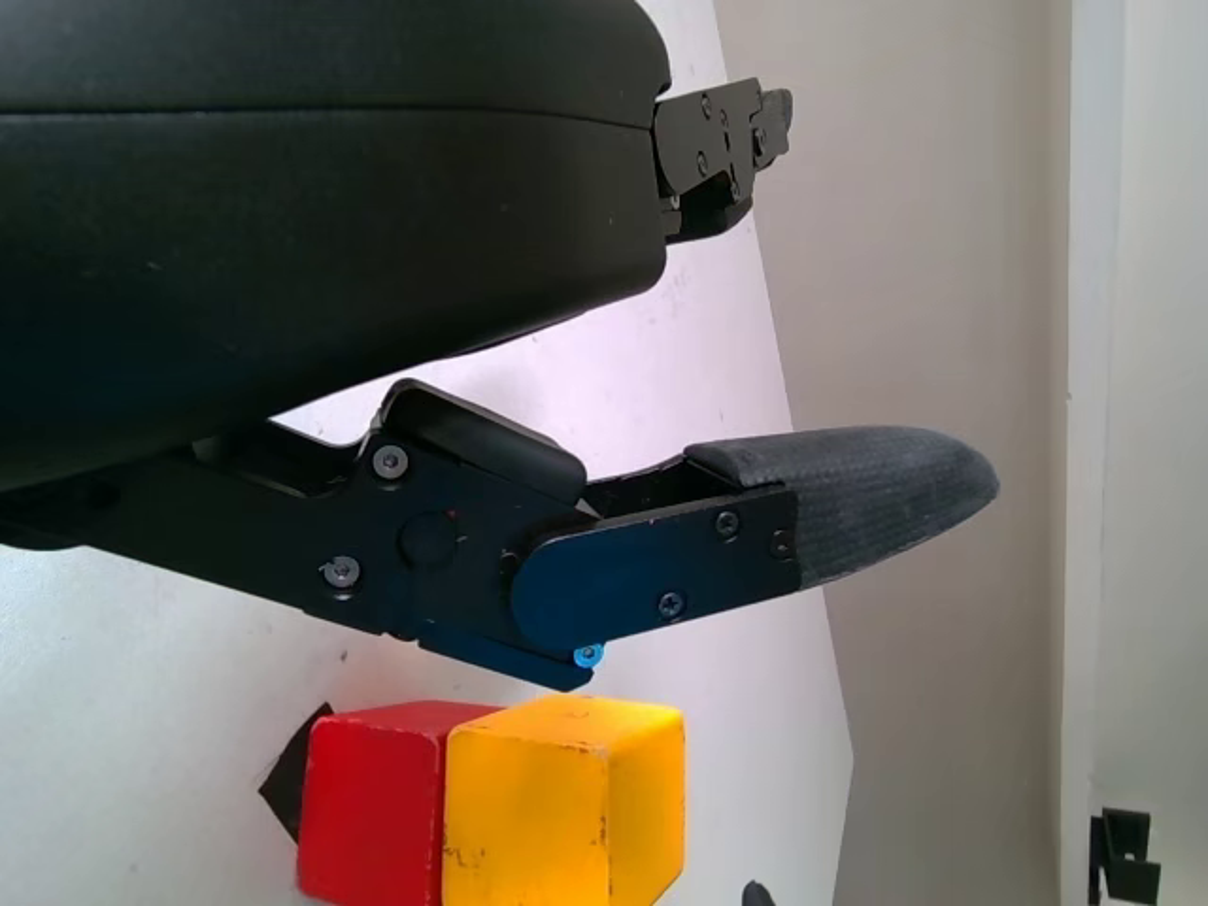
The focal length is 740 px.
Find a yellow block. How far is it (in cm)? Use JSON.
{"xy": [563, 784], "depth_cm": 17.4}
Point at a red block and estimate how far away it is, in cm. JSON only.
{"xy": [370, 831], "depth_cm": 18.9}
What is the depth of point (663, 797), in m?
0.194
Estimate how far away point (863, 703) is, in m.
0.782
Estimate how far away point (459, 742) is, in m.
0.185
